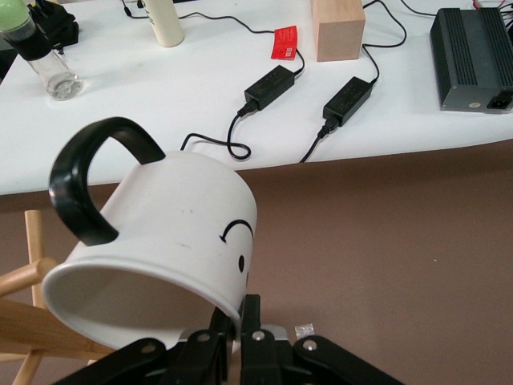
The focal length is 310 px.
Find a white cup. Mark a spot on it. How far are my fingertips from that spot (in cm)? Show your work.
Where the fingertips would meet: at (239, 313), depth ≈ 16.4 cm
White cup: at (163, 258), depth ≈ 11.9 cm
Forward = object depth - fingertip depth = 11.9 - 16.4 = -4.5 cm
Right of the fingertips ≈ -2.6 cm
Down from the fingertips ≈ -3.8 cm
Straight-line distance = sqrt(forward^2 + right^2 + down^2) = sqrt((-4.5)^2 + (-2.6)^2 + (-3.8)^2) = 6.4 cm
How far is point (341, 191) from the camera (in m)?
0.520
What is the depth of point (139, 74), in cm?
73.6
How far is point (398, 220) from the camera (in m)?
0.484
